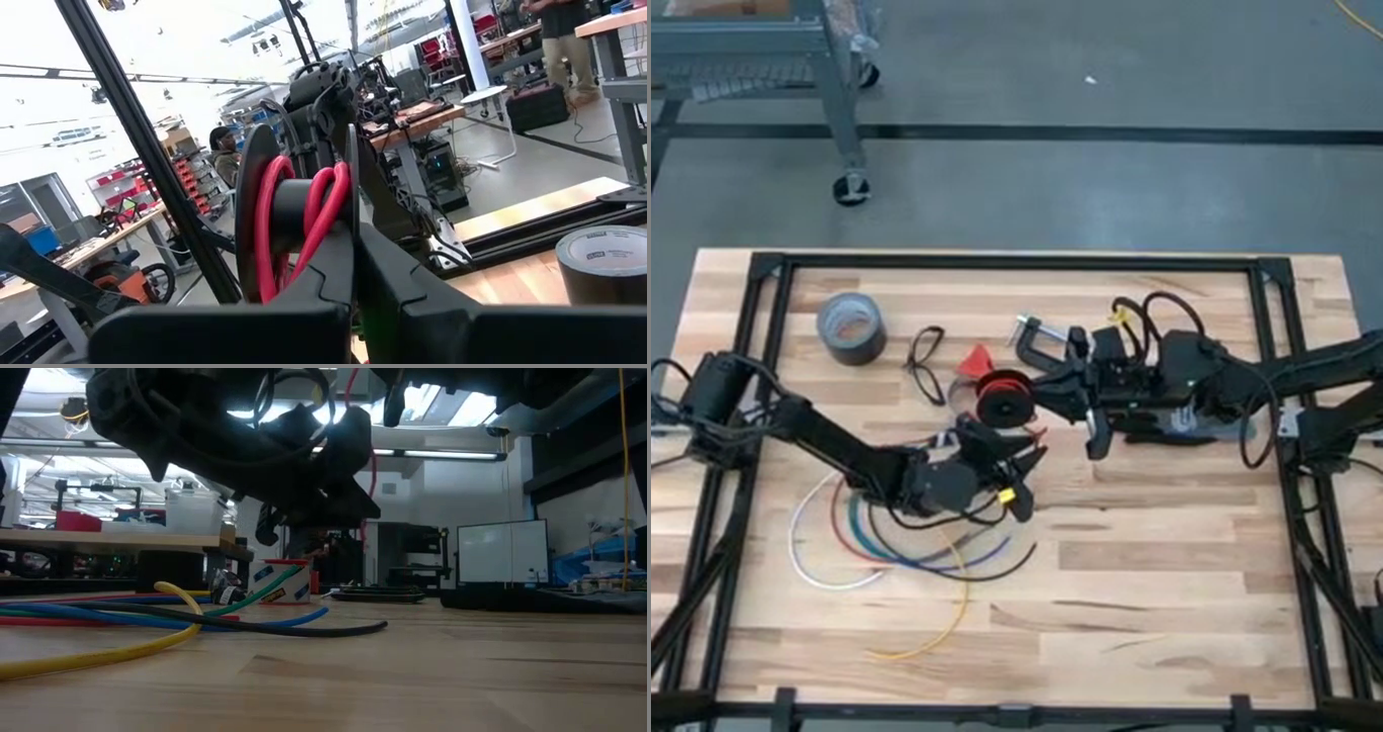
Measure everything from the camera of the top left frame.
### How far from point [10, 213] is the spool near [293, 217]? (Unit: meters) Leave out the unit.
4.960

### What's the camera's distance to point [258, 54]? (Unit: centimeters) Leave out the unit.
516.4

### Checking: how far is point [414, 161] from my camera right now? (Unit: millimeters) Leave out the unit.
2177

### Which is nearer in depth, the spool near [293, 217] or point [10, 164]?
spool near [293, 217]

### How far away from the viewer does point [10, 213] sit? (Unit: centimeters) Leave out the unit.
361.2

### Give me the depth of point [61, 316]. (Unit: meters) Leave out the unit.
2.552

